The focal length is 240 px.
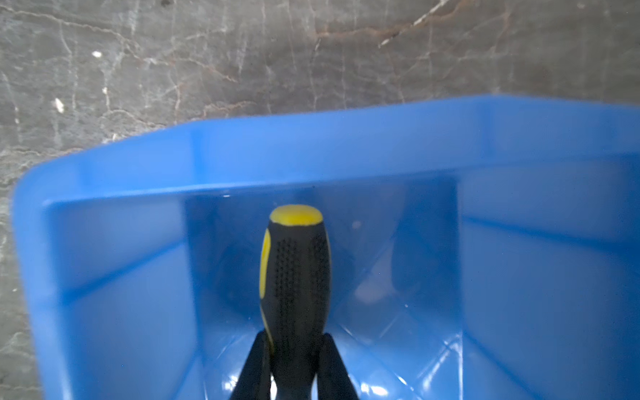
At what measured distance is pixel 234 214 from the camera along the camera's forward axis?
0.100 meters

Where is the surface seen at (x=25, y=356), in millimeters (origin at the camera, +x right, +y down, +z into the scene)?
(-136, 68, 100)

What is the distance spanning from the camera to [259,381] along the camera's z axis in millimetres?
59

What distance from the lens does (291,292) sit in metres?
0.069

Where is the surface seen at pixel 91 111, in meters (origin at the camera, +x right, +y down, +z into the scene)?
(-0.096, -0.035, 0.095)

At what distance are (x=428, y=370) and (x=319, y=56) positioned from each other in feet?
0.448

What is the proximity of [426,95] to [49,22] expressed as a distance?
0.517 feet

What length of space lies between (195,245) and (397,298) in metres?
0.090

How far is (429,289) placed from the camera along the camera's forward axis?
0.357 ft

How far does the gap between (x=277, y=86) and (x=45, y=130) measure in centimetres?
10.0

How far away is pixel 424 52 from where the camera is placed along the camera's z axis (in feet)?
0.343

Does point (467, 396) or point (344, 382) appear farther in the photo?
point (467, 396)

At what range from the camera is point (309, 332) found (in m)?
0.072

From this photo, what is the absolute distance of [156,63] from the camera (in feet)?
0.314

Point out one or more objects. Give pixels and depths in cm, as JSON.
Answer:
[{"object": "screwdriver", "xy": [295, 281], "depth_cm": 6.9}]

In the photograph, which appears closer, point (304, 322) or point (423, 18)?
point (304, 322)

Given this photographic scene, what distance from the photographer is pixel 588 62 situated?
11.0cm
